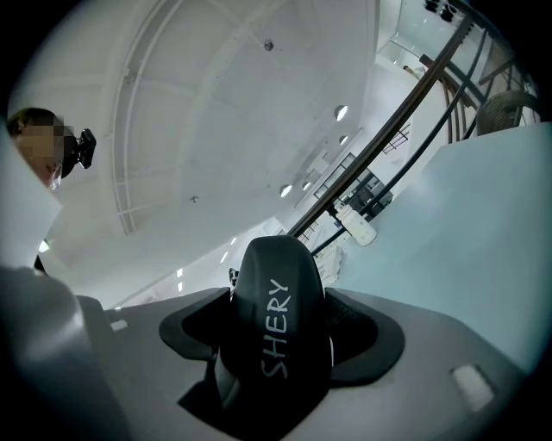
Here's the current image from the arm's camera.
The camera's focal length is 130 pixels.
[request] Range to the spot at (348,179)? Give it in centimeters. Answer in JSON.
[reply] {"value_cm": 64}
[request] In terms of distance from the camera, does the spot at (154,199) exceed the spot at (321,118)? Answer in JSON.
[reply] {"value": false}
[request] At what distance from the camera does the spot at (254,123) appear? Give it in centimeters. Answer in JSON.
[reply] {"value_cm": 298}
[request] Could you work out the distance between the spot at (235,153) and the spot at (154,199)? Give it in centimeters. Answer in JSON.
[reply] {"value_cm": 238}
